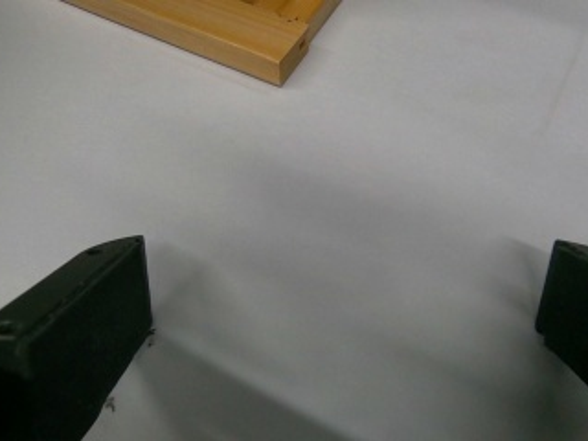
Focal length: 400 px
Estimate depth: point column 381, row 65.
5.2 inches
What distance separates point column 89, row 72 from the camera?
5.2 inches
What's nearer the camera in this picture, point column 331, row 383 or point column 283, row 124?
point column 331, row 383
How far off is point column 386, row 302 from whoever took this picture?
3.8 inches
distance from camera to point column 478, row 142?
4.6 inches
